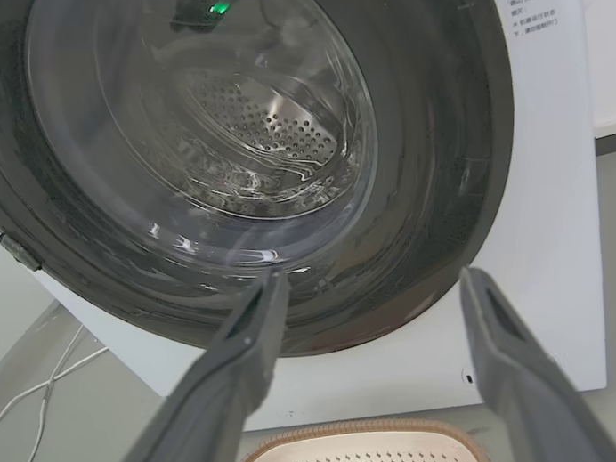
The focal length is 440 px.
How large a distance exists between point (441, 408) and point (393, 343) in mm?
159

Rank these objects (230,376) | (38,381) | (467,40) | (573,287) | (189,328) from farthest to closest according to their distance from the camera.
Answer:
1. (38,381)
2. (189,328)
3. (573,287)
4. (467,40)
5. (230,376)

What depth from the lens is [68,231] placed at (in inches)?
18.65

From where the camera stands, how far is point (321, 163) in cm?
44.0

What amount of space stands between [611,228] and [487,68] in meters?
0.633

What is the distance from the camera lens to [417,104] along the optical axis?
0.308 meters

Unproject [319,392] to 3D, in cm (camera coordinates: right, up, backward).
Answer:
(1.4, -22.4, -60.6)

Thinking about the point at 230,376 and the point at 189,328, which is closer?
the point at 230,376

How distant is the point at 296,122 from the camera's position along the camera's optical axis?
422 millimetres

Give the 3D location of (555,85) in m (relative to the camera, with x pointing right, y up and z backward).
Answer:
(0.180, 0.107, -0.306)

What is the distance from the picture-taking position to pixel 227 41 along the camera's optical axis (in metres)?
0.382

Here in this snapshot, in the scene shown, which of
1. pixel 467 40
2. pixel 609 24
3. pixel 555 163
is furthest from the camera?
pixel 609 24

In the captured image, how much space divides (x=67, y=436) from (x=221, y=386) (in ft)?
3.603

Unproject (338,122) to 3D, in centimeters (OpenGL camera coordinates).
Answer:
(2.8, 9.9, -40.4)

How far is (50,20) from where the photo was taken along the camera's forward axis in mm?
377

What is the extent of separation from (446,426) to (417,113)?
0.317 metres

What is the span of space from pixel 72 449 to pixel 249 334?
41.46 inches

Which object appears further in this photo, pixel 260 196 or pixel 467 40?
pixel 260 196

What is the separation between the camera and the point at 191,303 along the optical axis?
50.1cm

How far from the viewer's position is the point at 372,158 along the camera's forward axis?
0.367 metres

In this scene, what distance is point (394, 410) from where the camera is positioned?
602 mm

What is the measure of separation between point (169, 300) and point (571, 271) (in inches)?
16.66

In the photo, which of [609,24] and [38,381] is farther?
[38,381]
